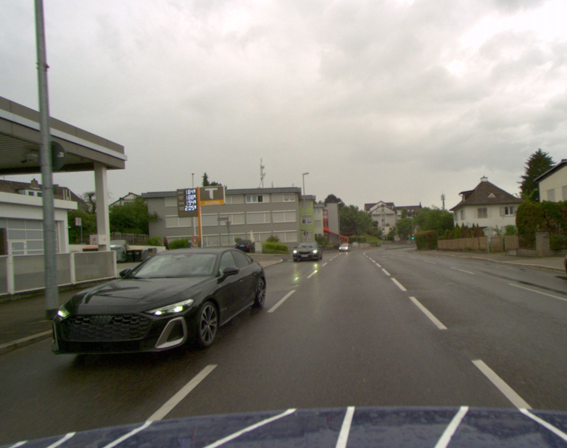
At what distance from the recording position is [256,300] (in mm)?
7623

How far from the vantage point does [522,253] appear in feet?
57.3

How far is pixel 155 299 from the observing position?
493cm

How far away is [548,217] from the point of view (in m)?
16.9

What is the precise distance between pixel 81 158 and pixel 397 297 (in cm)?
1102

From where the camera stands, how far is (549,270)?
453 inches

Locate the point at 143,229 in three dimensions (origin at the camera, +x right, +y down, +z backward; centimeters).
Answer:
(-2012, 106, -5609)

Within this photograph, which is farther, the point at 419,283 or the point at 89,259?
the point at 89,259

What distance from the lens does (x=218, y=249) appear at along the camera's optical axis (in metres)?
45.4

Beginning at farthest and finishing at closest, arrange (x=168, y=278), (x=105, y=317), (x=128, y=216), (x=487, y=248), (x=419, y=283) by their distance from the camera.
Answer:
(x=128, y=216)
(x=487, y=248)
(x=419, y=283)
(x=168, y=278)
(x=105, y=317)

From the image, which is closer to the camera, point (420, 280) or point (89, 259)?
point (420, 280)

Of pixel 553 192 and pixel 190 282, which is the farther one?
pixel 553 192

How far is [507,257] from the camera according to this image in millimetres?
18018

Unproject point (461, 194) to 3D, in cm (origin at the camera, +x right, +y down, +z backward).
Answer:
(2769, -463, -4798)

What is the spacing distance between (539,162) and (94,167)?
7746cm

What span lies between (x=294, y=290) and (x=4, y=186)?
56241 millimetres

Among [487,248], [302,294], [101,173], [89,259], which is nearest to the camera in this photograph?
[302,294]

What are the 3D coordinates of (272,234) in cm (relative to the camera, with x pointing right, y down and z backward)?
(-125, 177, -5488)

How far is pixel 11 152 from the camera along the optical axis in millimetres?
12748

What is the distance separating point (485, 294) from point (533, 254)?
11.8m

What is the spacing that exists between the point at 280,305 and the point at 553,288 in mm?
7815

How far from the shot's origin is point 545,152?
61.2 metres

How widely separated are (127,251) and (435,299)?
2790cm
